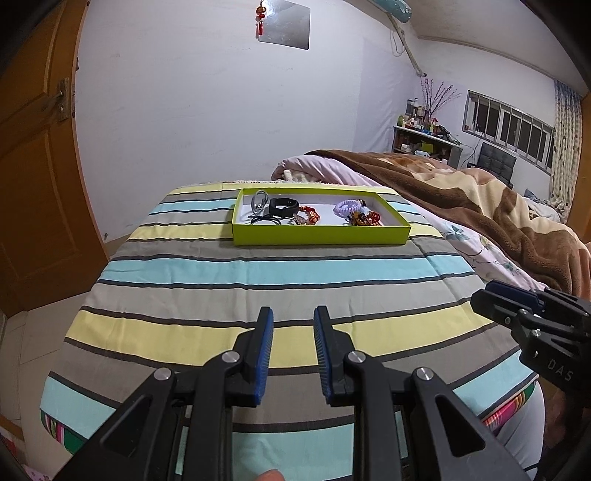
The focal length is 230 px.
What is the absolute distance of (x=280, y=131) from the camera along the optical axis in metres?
1.38

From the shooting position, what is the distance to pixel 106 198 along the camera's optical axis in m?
0.93

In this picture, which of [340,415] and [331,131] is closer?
[340,415]

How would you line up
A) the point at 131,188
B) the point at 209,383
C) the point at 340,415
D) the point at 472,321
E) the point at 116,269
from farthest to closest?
1. the point at 131,188
2. the point at 116,269
3. the point at 472,321
4. the point at 340,415
5. the point at 209,383

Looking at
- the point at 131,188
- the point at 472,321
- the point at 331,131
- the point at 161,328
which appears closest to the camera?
the point at 161,328

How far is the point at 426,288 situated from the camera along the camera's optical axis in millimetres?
265

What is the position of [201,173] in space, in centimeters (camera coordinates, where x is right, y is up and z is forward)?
(-54.4, 48.3, 123.1)

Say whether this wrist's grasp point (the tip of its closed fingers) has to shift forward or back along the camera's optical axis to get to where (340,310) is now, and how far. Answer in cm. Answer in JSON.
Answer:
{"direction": "forward", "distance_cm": 10.2}

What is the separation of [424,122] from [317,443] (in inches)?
115.32

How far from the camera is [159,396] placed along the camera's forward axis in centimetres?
5.3

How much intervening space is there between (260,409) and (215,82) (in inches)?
55.70

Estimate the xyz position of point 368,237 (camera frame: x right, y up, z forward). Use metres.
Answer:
(0.116, 0.025, 0.330)

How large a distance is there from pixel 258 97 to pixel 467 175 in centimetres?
122.2

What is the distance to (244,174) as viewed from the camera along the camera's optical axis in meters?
1.41

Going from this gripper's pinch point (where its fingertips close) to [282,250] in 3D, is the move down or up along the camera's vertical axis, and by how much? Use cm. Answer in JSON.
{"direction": "up", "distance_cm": 4.0}

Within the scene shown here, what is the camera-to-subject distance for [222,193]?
475 mm

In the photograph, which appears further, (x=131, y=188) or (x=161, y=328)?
(x=131, y=188)

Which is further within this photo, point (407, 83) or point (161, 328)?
point (407, 83)

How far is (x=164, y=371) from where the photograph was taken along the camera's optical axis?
2.54 inches

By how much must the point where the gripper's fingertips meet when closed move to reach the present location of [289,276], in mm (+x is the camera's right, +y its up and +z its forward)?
(-3, 8, 141)

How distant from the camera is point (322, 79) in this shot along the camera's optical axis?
130.1cm

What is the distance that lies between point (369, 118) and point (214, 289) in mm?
2177

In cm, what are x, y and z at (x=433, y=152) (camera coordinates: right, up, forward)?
(156.3, 112.2, 197.5)

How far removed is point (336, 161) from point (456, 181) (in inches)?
19.71

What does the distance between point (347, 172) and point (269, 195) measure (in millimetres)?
386

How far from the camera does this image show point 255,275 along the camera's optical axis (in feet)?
0.88

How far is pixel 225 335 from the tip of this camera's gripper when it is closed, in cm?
10.2
